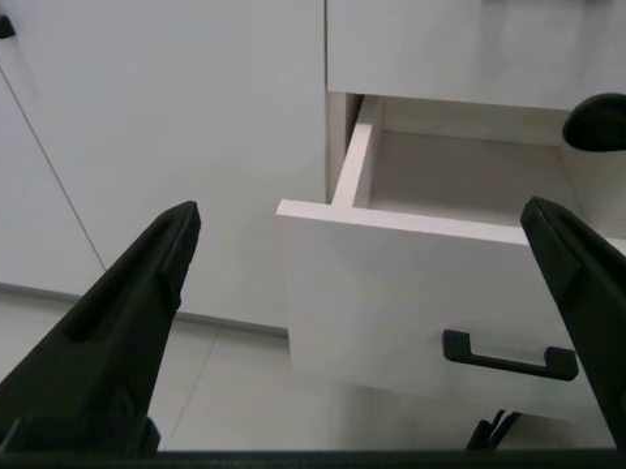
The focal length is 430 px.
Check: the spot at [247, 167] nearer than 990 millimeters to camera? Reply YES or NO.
YES.
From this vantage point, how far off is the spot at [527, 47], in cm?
About 36.6 centimeters.
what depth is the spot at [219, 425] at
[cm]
68.0 centimeters or so.
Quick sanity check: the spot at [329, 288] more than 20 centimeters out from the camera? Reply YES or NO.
YES.
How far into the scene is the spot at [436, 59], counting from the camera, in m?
It's roughly 0.388 meters from the lens.
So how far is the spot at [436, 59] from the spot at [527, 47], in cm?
Around 7.8 centimeters, point to point.
